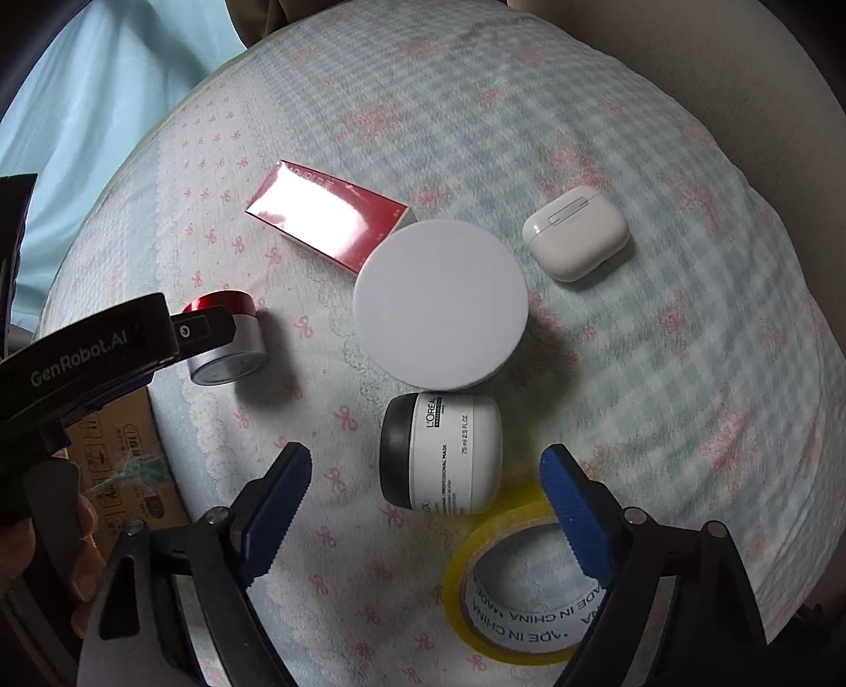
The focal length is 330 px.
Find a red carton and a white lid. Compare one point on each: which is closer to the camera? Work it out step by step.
Red carton: at (342, 220), depth: about 14.9 cm
White lid: at (442, 296), depth: about 11.9 cm
Comparison: 11.9 < 14.9
Answer: white lid
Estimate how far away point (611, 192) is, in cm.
15.4
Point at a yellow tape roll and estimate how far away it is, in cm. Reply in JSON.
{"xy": [497, 630], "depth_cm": 11.9}
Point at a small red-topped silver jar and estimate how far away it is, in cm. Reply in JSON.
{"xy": [242, 356], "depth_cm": 16.4}
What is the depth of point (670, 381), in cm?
13.9
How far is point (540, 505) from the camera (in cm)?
11.8
